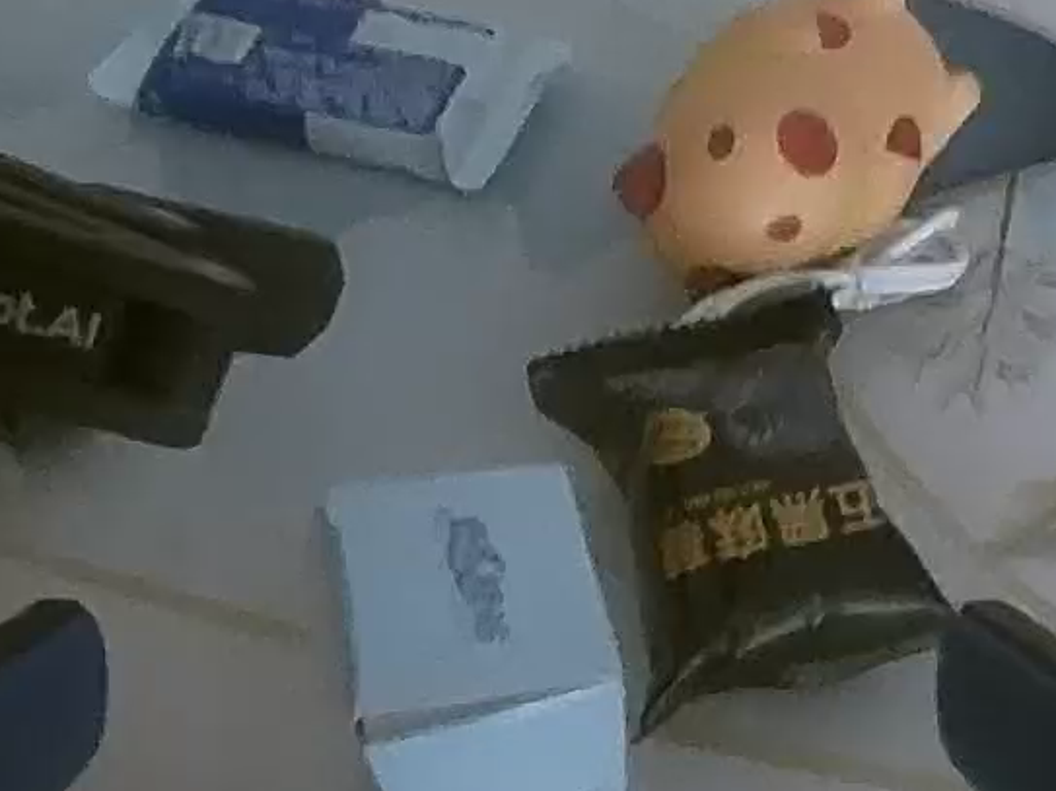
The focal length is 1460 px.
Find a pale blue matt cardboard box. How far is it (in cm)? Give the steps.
Location: (489, 675)
Edges: (355, 702), (619, 662)
Span in pixels = √((619 - 355)² + (702 - 662)²) = 267 px
Physical span ≈ 3.0 cm
Distance = focal length · physical span / span in pixels = 1460 · 3.0 / 267 = 16.4 cm
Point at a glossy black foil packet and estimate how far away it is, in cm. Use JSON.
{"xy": [771, 562], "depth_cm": 21.6}
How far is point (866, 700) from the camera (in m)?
0.232
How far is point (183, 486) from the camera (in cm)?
26.6
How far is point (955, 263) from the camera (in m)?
0.284
